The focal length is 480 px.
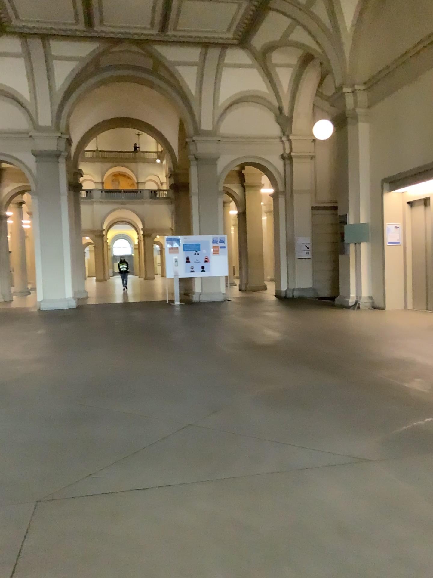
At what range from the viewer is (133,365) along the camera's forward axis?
4.82 m

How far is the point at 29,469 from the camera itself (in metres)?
2.46

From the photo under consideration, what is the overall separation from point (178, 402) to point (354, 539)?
200 centimetres

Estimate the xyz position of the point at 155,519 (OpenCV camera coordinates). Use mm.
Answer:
(-242, 953, 1933)

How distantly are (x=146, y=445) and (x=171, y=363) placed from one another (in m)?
2.12

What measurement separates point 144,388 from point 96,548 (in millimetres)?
2254

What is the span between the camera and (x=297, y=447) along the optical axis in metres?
2.65

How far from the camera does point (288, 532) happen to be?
1.81 metres

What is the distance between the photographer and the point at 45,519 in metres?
1.97

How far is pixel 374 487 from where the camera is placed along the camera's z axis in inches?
84.4

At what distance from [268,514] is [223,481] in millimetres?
362

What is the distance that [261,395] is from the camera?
3723 mm

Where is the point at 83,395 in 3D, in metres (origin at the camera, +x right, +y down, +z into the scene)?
(-1.06, 0.90, 3.85)

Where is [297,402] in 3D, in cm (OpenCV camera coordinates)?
(60, 87, 351)

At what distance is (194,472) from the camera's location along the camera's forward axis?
237cm

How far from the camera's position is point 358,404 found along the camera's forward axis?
11.1 ft
